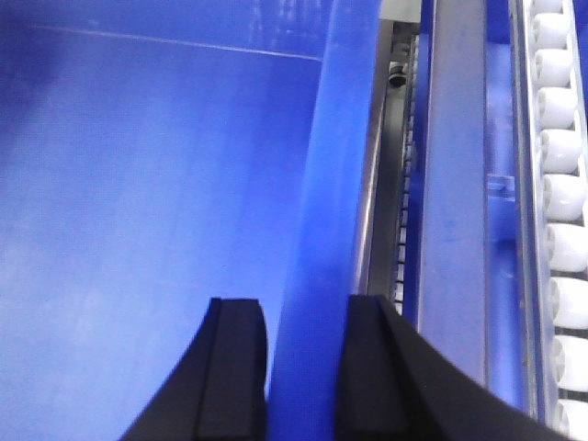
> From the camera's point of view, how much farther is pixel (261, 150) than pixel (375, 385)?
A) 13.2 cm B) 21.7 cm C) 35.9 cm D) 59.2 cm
B)
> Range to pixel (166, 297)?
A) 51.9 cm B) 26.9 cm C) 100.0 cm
B)
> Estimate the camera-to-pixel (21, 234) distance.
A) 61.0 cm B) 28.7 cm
B)
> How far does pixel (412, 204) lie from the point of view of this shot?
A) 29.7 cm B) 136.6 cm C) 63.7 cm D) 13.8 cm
A)
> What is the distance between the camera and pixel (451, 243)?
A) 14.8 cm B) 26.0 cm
B)
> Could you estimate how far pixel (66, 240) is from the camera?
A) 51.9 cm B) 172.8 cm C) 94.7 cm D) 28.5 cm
D)
